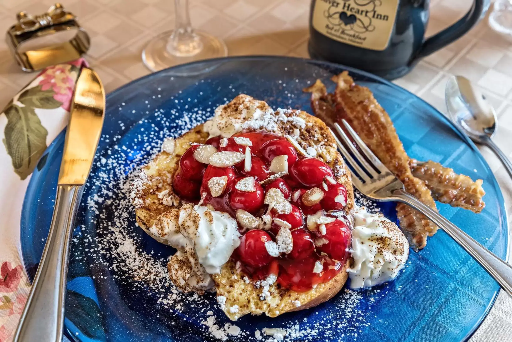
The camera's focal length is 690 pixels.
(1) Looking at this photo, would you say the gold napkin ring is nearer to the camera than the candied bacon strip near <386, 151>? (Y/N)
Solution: N.
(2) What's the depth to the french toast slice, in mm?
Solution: 328 mm.
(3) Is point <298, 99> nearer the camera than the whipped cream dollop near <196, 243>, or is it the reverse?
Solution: The whipped cream dollop near <196, 243>.
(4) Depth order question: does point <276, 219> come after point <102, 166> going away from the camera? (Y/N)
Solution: N.
